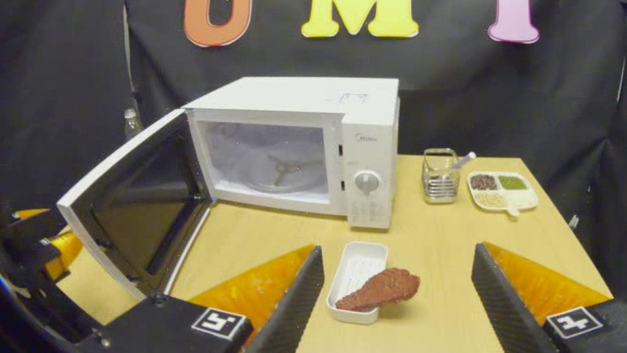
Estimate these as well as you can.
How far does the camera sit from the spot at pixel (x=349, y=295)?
403 millimeters

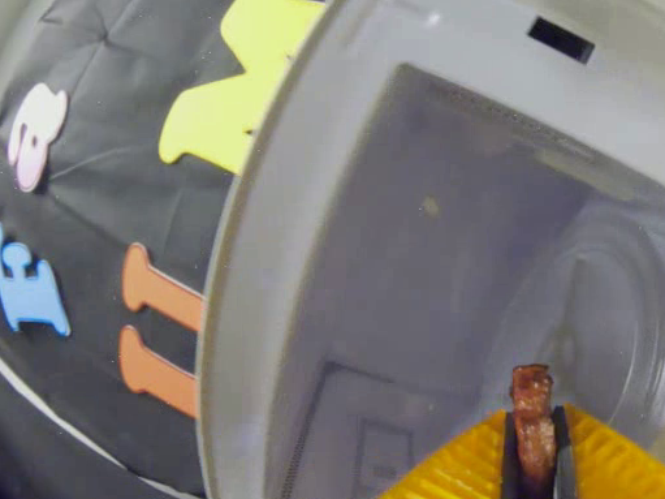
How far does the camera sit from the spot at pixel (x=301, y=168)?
123 millimeters

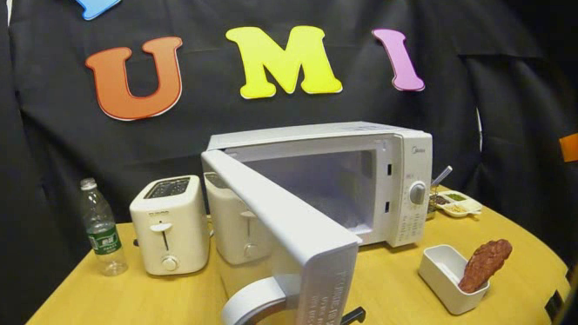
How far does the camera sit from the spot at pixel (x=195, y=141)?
798 millimeters

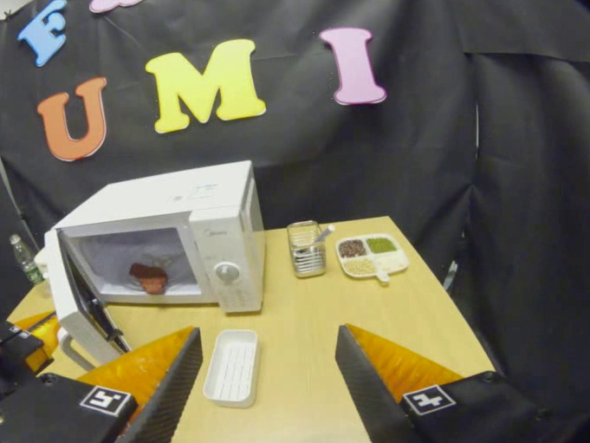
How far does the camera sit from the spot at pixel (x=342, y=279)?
610 millimeters

